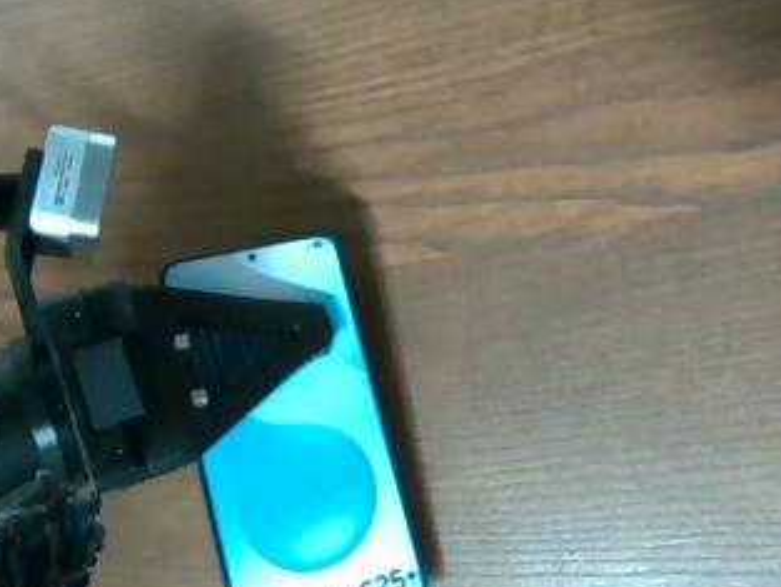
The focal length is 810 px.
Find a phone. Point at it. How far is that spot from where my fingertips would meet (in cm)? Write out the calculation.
Where the fingertips would meet: at (452, 528), depth ≈ 9.5 cm
Phone: at (325, 575), depth ≈ 32.5 cm
Ahead = object depth - fingertip depth = 32.5 - 9.5 = 23.0 cm
Right of the fingertips ≈ -5.2 cm
Down from the fingertips ≈ 10.4 cm
Straight-line distance = sqrt(ahead^2 + right^2 + down^2) = sqrt(23.0^2 + (-5.2)^2 + 10.4^2) = 25.8 cm
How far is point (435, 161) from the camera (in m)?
0.367
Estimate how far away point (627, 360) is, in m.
0.322
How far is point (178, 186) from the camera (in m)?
0.418
